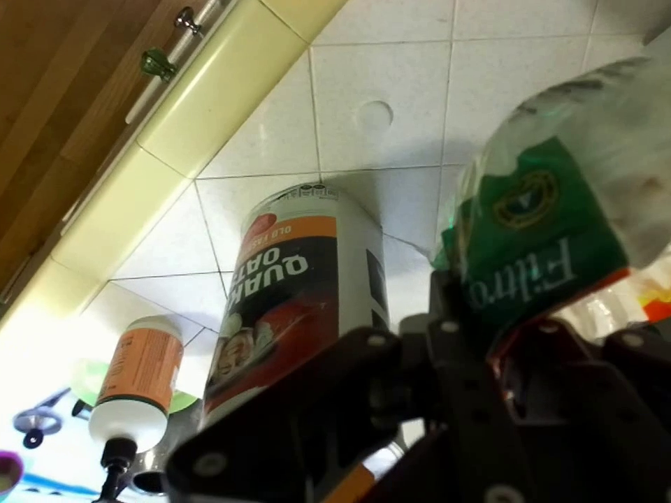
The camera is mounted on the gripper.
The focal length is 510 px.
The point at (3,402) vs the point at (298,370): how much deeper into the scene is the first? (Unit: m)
The point at (3,402) is farther by 0.528 metres.
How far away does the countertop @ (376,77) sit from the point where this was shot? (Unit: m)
Roughly 0.405 metres from the viewpoint.
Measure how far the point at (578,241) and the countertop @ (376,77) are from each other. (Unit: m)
0.325 metres or so.
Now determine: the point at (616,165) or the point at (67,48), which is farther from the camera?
That's the point at (67,48).
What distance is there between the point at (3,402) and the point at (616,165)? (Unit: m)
Close to 0.723 metres.
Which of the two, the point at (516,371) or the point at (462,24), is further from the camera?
That would be the point at (462,24).
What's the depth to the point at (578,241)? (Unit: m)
Looks like 0.111 metres.
